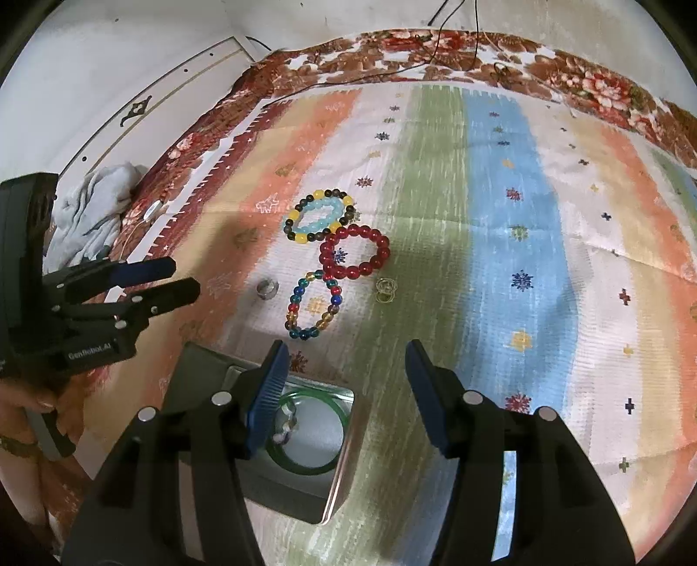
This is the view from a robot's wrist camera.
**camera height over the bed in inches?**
8.7 inches

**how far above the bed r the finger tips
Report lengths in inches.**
3.7 inches

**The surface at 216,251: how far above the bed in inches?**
0.0 inches

